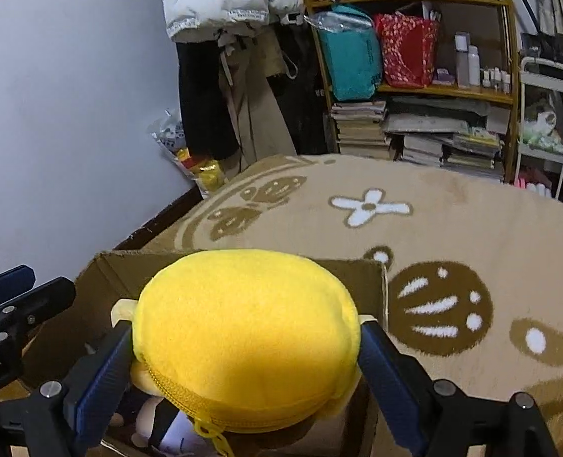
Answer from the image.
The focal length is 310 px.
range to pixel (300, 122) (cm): 116.8
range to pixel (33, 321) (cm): 11.4
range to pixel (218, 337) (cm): 9.1
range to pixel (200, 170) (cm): 117.2
